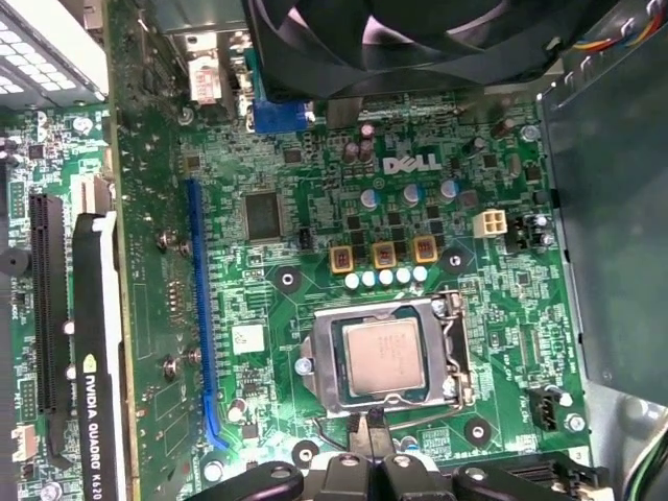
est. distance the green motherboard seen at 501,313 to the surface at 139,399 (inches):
6
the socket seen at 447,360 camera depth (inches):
7
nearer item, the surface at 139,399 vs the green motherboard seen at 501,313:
surface at 139,399
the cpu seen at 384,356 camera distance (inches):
7
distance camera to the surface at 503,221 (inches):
7
